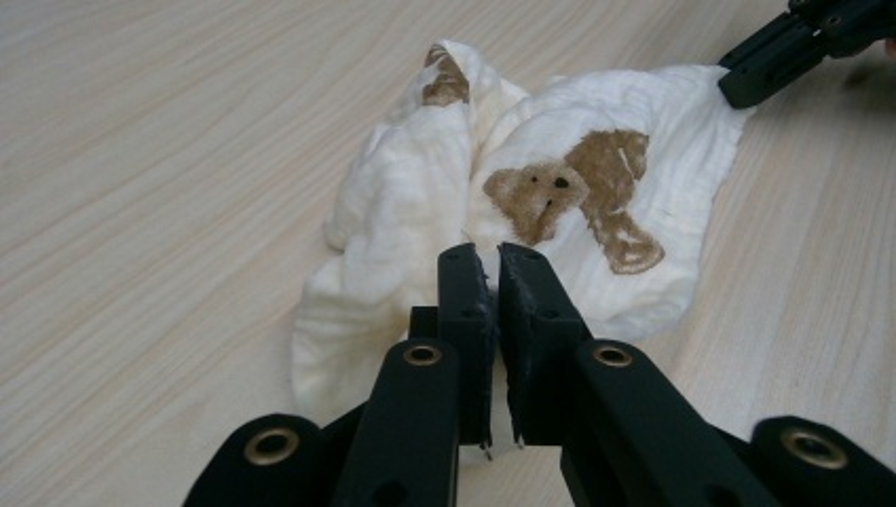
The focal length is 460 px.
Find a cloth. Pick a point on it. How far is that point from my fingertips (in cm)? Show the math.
Where the fingertips would meet: pixel (487, 284), depth ≈ 11.4 cm
Cloth: pixel (573, 170), depth ≈ 17.1 cm
Forward = object depth - fingertip depth = 17.1 - 11.4 = 5.7 cm
Right of the fingertips ≈ 3.7 cm
Down from the fingertips ≈ -3.9 cm
Distance = sqrt(forward^2 + right^2 + down^2) = sqrt(5.7^2 + 3.7^2 + (-3.9)^2) = 7.8 cm
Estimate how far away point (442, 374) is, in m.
0.068
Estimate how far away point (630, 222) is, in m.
0.182
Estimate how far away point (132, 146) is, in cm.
22.3
